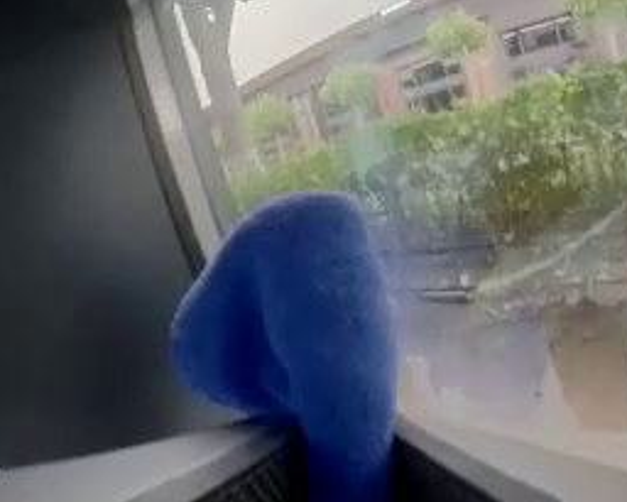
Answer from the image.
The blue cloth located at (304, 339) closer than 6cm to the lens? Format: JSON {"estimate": false}
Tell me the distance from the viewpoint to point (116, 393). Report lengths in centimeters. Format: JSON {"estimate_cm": 14.0}
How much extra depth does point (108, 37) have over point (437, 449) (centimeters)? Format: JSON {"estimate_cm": 5.6}
